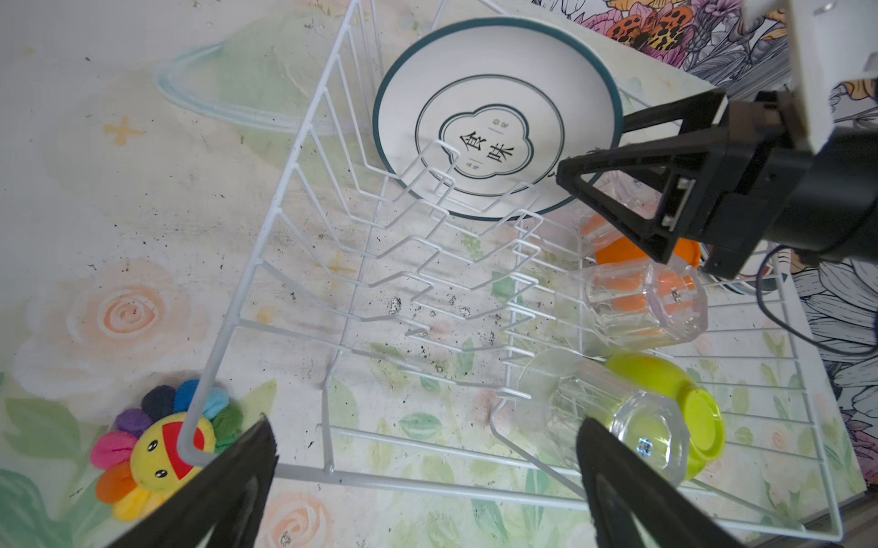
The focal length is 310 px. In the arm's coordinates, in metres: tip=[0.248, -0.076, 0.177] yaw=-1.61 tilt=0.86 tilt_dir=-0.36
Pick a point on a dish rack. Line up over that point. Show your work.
Dish rack: pixel (376, 244)
Spot straight below the gripper: (352, 404)
Offset right in the image: about 0.013 m
Offset up in the image: about 0.128 m
Image right, in the arm's axes = (cos(yaw), sin(yaw)) = (cos(-1.61), sin(-1.61)) = (-0.039, -0.999)
Image up, in the arm's axes = (-sin(yaw), cos(yaw)) = (0.999, -0.039)
Move = offset right * image right + offset up * image up = 0.013 * (-0.039, -0.999) + 0.128 * (0.999, -0.039) = (0.127, -0.018) m
New position = tip + move = (0.248, -0.076) + (0.127, -0.018) = (0.375, -0.094) m
Distance to move = sqrt(0.127^2 + (-0.018)^2) = 0.128 m
Lined up already (within 0.02 m)? 0.128 >= 0.02, so no
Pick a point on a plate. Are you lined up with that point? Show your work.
Plate: pixel (498, 86)
Spot straight below the gripper: (352, 404)
Offset right in the image: about 0.067 m
Offset up in the image: about 0.192 m
Image right, in the arm's axes = (cos(yaw), sin(yaw)) = (cos(-1.61), sin(-1.61)) = (-0.039, -0.999)
Image up, in the arm's axes = (-sin(yaw), cos(yaw)) = (0.999, -0.039)
Move = offset right * image right + offset up * image up = 0.067 * (-0.039, -0.999) + 0.192 * (0.999, -0.039) = (0.189, -0.074) m
New position = tip + move = (0.248, -0.076) + (0.189, -0.074) = (0.437, -0.150) m
Distance to move = sqrt(0.189^2 + (-0.074)^2) = 0.203 m
Lined up (within 0.02 m)? 0.203 >= 0.02, so no
